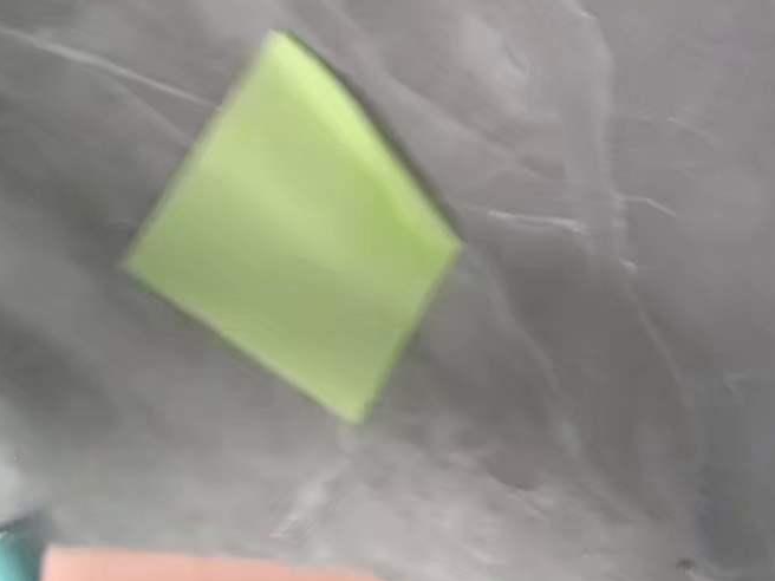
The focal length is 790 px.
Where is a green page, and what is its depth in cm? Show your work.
Location: (292, 241)
Opposite edges: (195, 145), (427, 304)
Span in pixels = √((427 − 195)² + (304 − 145)²) = 281 px
Actual span ≈ 7.6 cm
Distance from the camera = focal length × actual span / span in pixels = 790 × 7.6 / 281 = 21.4 cm
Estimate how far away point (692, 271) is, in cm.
24.7
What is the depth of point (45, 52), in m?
0.209
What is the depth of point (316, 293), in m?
0.219
